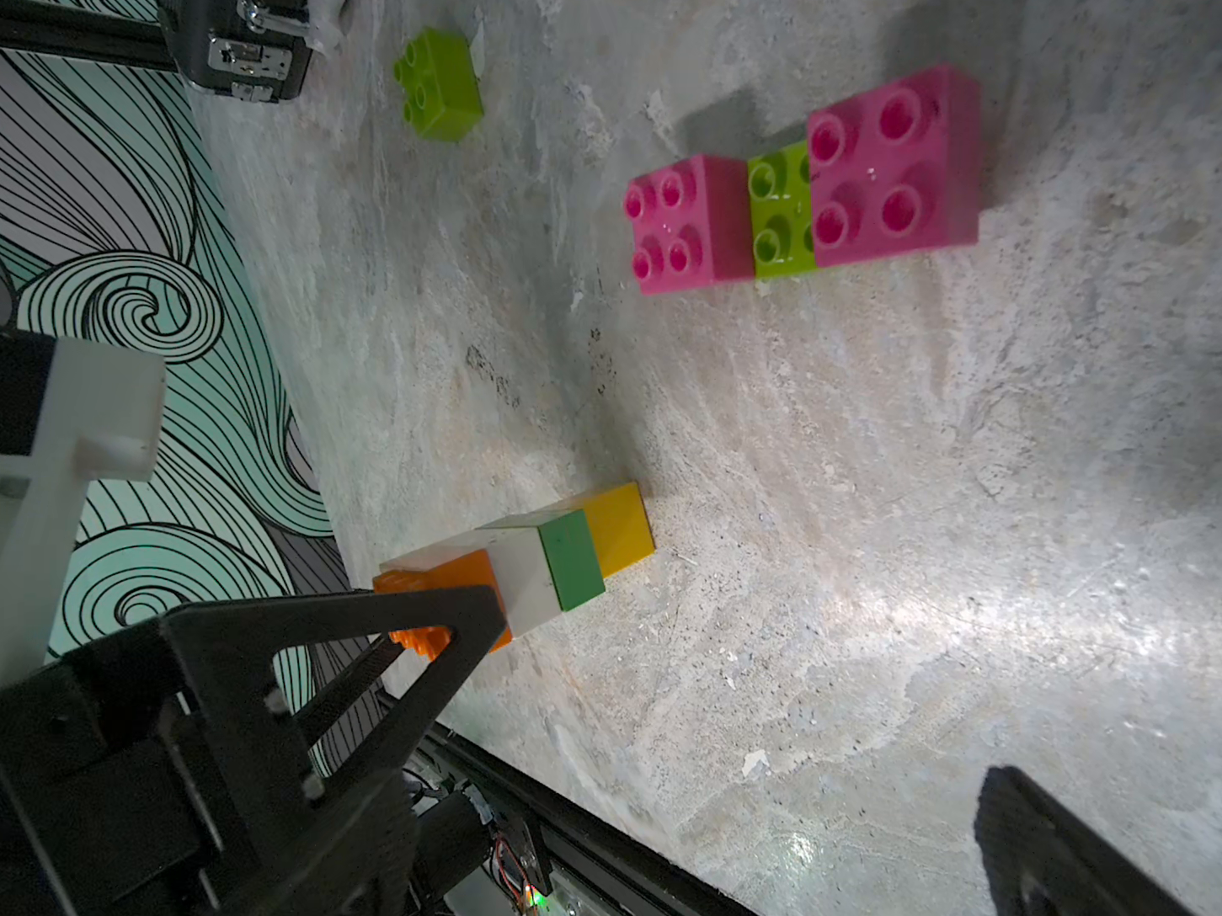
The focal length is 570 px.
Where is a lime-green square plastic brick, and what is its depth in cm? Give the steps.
Pixel: (444, 114)
Edges: (406, 92), (474, 77)
Size in pixels = √((474 − 406)² + (92 − 77)²) = 70 px
True size ≈ 3.1 cm
Distance = focal length × true size / size in pixels = 570 × 3.1 / 70 = 25.2 cm
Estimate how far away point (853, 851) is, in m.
0.217
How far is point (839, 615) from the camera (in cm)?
19.5
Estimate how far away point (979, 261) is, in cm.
14.1
